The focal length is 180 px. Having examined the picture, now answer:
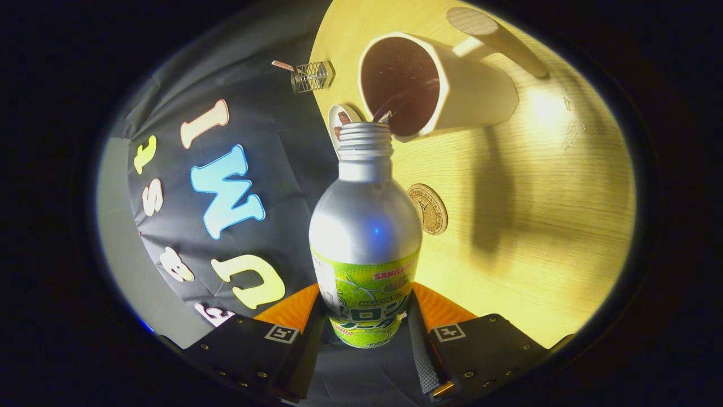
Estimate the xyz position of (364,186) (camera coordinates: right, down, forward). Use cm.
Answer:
(-0.2, -1.3, 8.5)

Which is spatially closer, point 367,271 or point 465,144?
point 367,271

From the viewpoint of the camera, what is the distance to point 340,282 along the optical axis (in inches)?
3.50

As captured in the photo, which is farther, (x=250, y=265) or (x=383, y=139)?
(x=250, y=265)

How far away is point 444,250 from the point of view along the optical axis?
306mm

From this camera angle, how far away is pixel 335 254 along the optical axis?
0.270 feet

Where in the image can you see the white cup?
[441,85]

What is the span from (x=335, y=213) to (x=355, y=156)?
32 mm

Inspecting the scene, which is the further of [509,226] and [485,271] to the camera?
[485,271]

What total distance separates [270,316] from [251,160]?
71.3 cm

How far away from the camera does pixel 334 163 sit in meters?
0.686

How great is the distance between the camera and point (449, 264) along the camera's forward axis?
30.2 centimetres

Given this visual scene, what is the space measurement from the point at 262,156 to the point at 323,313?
2.302ft

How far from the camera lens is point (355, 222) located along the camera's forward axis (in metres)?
0.080

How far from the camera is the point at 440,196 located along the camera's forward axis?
26.1 centimetres

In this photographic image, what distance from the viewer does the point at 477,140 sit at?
16.1 cm

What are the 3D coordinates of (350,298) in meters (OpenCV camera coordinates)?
(-0.009, 0.055, 0.092)

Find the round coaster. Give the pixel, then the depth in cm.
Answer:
(427, 208), 29.2 cm

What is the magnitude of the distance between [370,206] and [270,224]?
26.49 inches
